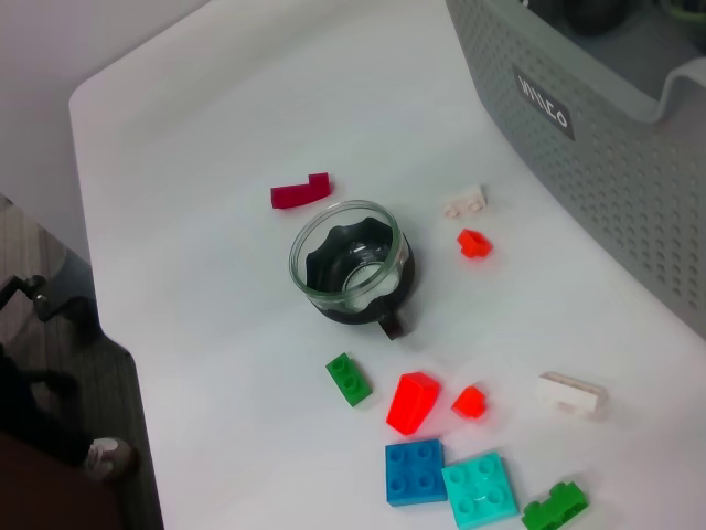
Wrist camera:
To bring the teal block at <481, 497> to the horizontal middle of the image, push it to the left.
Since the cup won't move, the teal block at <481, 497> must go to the left in the image to meet it.
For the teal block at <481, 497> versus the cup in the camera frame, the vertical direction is down.
